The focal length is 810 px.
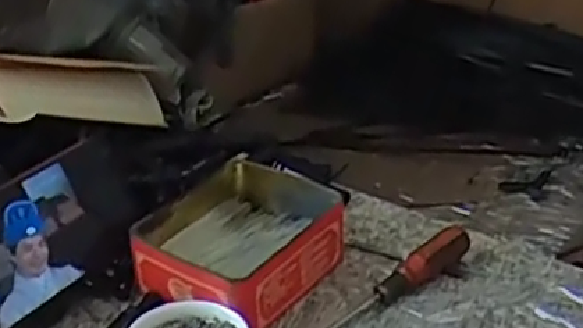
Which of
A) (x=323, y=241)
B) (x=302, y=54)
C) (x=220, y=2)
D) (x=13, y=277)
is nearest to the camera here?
(x=13, y=277)

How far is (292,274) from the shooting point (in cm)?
52.8

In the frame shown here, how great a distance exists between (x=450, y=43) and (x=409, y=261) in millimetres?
347

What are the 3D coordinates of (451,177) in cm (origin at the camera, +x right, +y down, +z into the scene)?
(14.4, 1.2, 73.4)

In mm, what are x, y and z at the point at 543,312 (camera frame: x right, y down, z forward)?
(160, 94, 521)

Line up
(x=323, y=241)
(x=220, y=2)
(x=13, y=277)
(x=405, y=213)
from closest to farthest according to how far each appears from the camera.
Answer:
(x=13, y=277), (x=323, y=241), (x=405, y=213), (x=220, y=2)

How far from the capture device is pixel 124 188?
0.563 m

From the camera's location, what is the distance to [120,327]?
1.589 feet

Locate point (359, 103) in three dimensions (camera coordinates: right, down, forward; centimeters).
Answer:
(8.4, -7.5, 101.0)

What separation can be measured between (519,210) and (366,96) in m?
0.353

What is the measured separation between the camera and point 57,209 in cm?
51.9

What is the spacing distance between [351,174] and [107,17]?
11.14 inches

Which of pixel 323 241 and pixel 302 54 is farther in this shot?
pixel 302 54

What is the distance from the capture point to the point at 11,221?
496 millimetres

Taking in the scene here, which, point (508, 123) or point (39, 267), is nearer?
point (39, 267)

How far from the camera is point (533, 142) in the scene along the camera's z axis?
0.772 metres

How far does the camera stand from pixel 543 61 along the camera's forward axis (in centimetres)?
78.2

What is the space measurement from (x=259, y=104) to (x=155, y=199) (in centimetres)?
31.9

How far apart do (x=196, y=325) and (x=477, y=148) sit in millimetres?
363

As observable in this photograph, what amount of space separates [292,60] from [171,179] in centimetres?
42.4

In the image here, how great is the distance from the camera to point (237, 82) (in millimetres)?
841

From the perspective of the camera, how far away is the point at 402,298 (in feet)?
1.746
